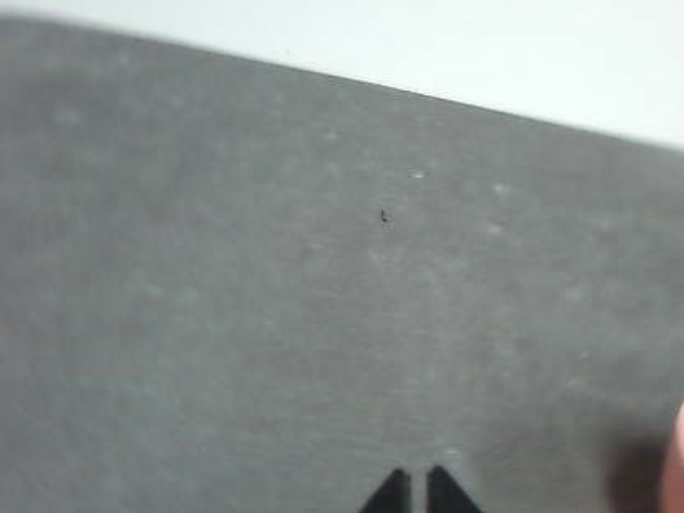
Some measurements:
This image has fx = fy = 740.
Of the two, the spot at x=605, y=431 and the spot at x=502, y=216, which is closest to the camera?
Of the spot at x=605, y=431 and the spot at x=502, y=216, nearest the camera position is the spot at x=605, y=431.
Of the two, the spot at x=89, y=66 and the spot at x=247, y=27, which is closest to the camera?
Of the spot at x=89, y=66 and the spot at x=247, y=27, nearest the camera position is the spot at x=89, y=66.
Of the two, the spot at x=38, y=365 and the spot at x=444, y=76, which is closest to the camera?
Of the spot at x=38, y=365 and the spot at x=444, y=76, nearest the camera position is the spot at x=38, y=365.
